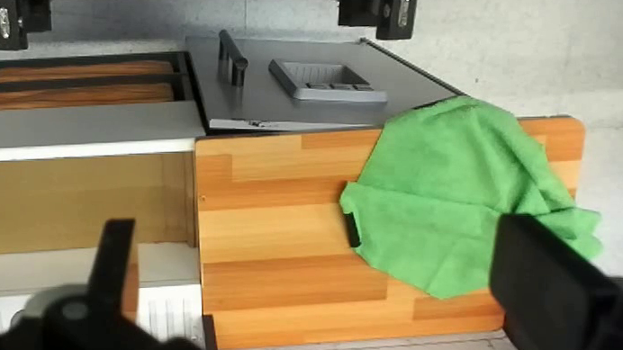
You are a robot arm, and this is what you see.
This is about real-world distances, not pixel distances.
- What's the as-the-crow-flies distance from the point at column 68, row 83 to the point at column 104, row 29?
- 28.5 cm
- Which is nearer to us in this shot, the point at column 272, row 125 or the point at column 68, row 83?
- The point at column 272, row 125
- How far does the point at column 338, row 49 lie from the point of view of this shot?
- 113.7 cm
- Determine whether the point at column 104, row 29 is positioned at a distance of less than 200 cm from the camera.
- Yes
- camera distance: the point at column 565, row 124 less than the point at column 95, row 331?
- No
